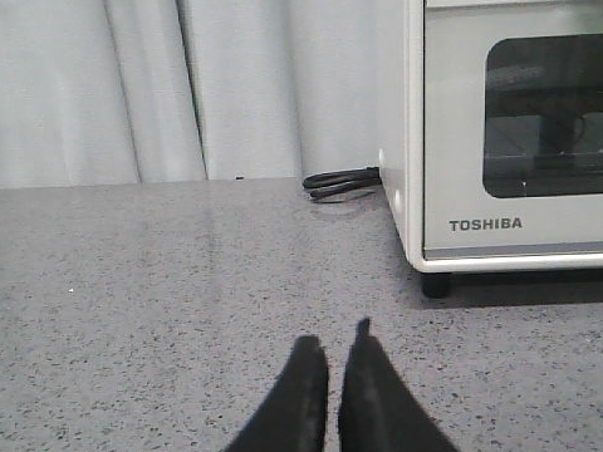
In terms of depth, which comes first from the camera: the spot at column 155, row 373 or the spot at column 319, row 108? -> spot at column 155, row 373
Given 100 cm, is the spot at column 353, row 37 nearer the camera than that? True or false? -> true
closer to camera: the spot at column 307, row 77 or the spot at column 15, row 396? -> spot at column 15, row 396
What's the camera depth reading for the spot at column 9, row 97 in cm? -> 68.1
What's the depth to the spot at column 155, row 132 in cm? -> 68.0
dist the spot at column 319, row 108 to the spot at column 15, row 396 in cm? -> 44.5
The spot at column 155, row 373 is how far from the spot at column 353, row 37 in cm? -> 44.1
